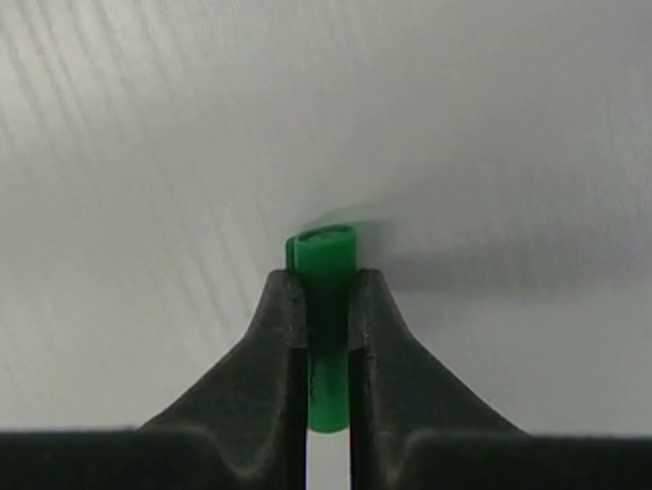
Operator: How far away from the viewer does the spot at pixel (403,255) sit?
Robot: 15.1 centimetres.
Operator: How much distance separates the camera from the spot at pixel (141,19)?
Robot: 13.7 centimetres.
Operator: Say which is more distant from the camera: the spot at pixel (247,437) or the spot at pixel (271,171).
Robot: The spot at pixel (271,171).
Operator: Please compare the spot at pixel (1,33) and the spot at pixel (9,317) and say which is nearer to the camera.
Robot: The spot at pixel (1,33).
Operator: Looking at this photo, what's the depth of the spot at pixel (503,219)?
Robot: 14.6 centimetres.
